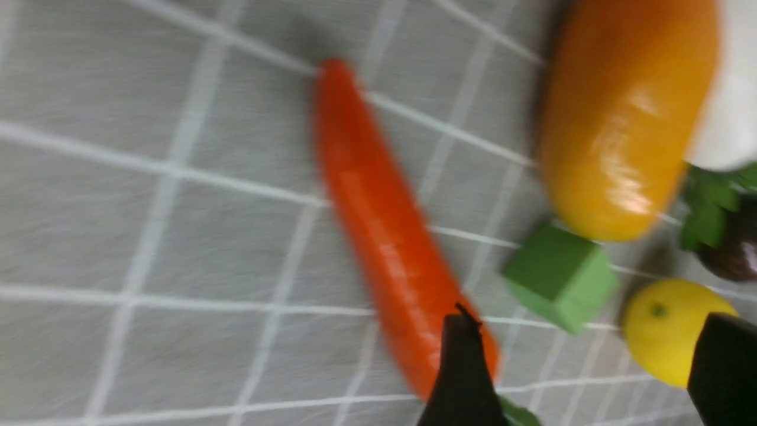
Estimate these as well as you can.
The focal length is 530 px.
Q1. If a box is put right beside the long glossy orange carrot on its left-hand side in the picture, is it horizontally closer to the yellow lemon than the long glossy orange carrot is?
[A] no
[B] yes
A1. [A] no

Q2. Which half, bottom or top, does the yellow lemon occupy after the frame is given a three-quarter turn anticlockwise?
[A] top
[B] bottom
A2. [B] bottom

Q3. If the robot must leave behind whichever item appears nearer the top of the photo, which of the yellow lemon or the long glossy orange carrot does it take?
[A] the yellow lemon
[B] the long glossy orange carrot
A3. [A] the yellow lemon

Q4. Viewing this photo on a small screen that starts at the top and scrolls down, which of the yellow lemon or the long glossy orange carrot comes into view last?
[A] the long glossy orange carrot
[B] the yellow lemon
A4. [B] the yellow lemon

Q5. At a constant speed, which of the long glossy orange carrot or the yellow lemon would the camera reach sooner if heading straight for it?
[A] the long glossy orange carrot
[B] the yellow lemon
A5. [A] the long glossy orange carrot

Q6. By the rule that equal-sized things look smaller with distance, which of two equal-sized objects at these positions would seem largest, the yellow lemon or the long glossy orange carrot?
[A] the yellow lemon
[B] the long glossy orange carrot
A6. [B] the long glossy orange carrot

